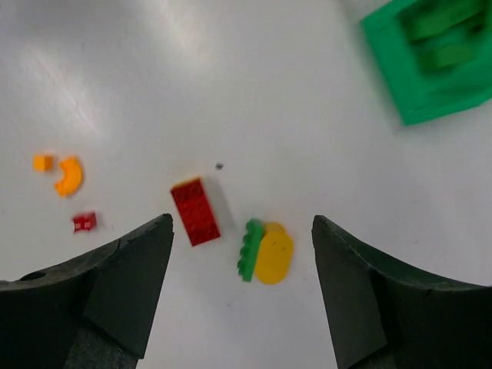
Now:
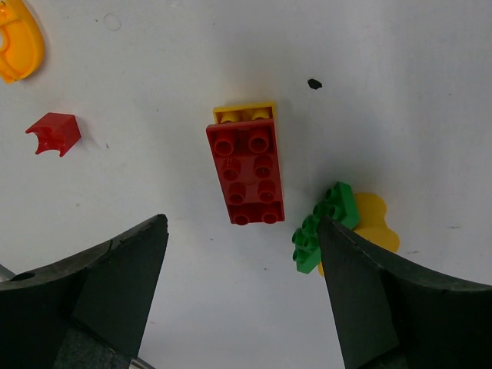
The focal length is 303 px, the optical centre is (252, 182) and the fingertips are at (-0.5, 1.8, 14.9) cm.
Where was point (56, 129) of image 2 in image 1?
[86, 216]
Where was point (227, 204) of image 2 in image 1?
[187, 232]
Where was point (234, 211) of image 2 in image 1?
[191, 235]
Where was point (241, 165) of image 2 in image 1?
[191, 207]
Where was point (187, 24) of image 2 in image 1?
[153, 147]
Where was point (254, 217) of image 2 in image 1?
[203, 238]
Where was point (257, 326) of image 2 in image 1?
out of view
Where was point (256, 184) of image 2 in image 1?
[200, 216]
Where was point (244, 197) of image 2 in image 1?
[196, 225]
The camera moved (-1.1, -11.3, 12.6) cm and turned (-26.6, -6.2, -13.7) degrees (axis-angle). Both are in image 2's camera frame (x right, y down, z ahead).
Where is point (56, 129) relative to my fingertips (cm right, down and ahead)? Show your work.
In image 1: (86, 216)
Lens distortion: small
Corrected for the turn = (86, 216) rotated by (26.6, 6.2, 13.7) degrees = (128, 34)
Parallax in y = 34 - 129 = -95 px
Pixels from centre = 34 - 182 = -148 px
Depth = (focal length · move down - pixels from centre · move ahead) / parallax = (303 · (-11.3) - (-148) · 12.6) / (-95) = (-3423.9 - (-1864.8)) / (-95) = -1559.1 / (-95) = 16.4 cm
Right of the camera = (x - centre x) · depth / focal length = (56 - 252) · 16.4 / 303 = -10.6 cm
Down from the camera = (y - centre y) · depth / focal length = (129 - 182) · 16.4 / 303 = -2.9 cm
Offset = (right, down, depth) - fingertips = (-10.6, -2.9, 16.4) - (-0.5, 1.8, 14.9) = (-10.1, -4.7, 1.5) cm
Is that point where the fingertips would close? no
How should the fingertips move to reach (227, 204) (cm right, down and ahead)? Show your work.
In image 1: (187, 232)
Lens distortion: small
Corrected for the turn = (187, 232) rotated by (26.6, 6.2, 13.7) degrees = (226, 76)
Parallax in y = 76 - 204 = -128 px
Pixels from centre = 76 - 182 = -106 px
Depth = (focal length · move down - pixels from centre · move ahead) / parallax = (303 · (-11.3) - (-106) · 12.6) / (-128) = (-3423.9 - (-1335.6)) / (-128) = -2088.3 / (-128) = 16.3 cm
Right of the camera = (x - centre x) · depth / focal length = (227 - 252) · 16.3 / 303 = -1.3 cm
Down from the camera = (y - centre y) · depth / focal length = (204 - 182) · 16.3 / 303 = 1.2 cm
Offset = (right, down, depth) - fingertips = (-1.3, 1.2, 16.3) - (-0.5, 1.8, 14.9) = (-0.8, -0.6, 1.4) cm
Is that point where the fingertips would close? maybe
